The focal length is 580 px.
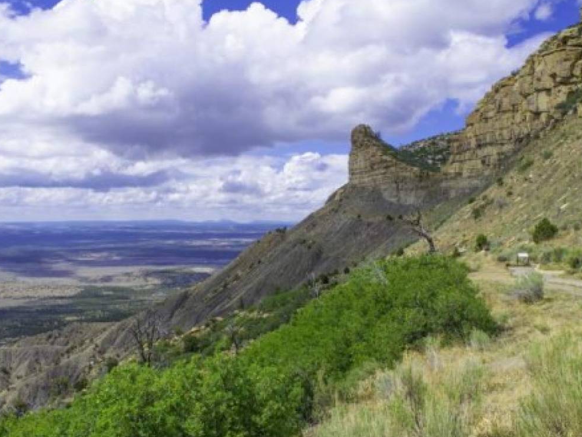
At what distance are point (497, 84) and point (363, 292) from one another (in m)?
66.8

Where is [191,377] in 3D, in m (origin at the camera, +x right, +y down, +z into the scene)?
(-1.89, 3.01, 10.99)

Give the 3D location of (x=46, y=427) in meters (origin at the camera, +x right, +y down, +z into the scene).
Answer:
(-5.69, 4.87, 13.38)

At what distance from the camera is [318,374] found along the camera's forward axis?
14386 millimetres

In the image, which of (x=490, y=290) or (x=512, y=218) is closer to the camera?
(x=490, y=290)

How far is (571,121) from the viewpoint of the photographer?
59.6m

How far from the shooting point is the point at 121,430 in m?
9.80

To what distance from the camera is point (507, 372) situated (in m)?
12.1

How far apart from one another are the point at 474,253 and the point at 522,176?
20304 mm

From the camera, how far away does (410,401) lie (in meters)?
8.48

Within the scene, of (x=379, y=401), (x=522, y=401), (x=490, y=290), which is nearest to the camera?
(x=522, y=401)

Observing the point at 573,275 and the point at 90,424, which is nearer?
the point at 90,424

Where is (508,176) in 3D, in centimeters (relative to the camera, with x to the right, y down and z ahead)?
(2259, -440, 6145)

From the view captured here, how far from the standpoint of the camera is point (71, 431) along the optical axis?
10459mm

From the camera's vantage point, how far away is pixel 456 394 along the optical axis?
27.2 feet

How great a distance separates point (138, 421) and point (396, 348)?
8.39 meters

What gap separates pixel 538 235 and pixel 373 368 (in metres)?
25.5

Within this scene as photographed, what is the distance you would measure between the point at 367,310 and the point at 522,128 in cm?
6148

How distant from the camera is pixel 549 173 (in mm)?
51437

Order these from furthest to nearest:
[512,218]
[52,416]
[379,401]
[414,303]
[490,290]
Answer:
1. [512,218]
2. [490,290]
3. [414,303]
4. [52,416]
5. [379,401]

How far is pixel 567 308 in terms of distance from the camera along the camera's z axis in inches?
754

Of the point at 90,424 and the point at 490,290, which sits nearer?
the point at 90,424

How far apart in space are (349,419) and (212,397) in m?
4.27
